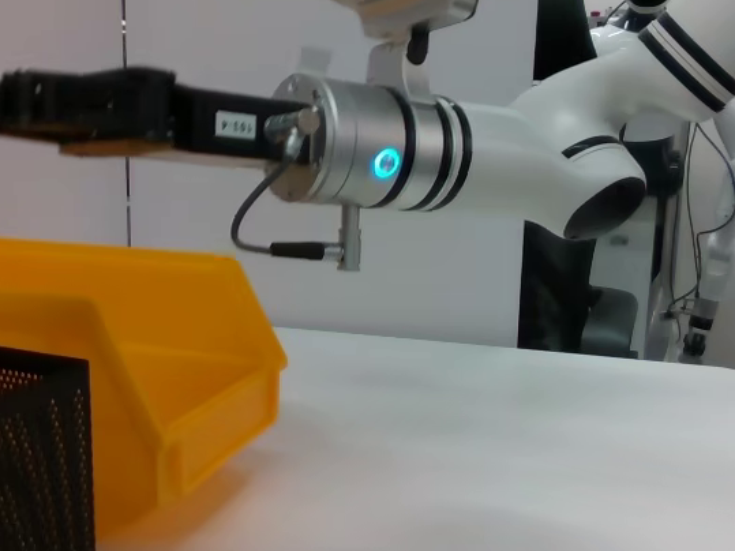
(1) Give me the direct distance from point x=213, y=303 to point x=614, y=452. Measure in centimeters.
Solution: Approx. 26.4 centimeters.
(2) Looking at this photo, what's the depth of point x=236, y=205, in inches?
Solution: Approx. 32.4 inches.
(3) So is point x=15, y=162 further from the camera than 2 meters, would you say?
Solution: No.
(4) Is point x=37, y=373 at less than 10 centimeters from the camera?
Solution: No.
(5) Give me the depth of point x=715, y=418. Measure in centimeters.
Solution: Approx. 59.7 centimeters.
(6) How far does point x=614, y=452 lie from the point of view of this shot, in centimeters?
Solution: Approx. 52.7 centimeters.
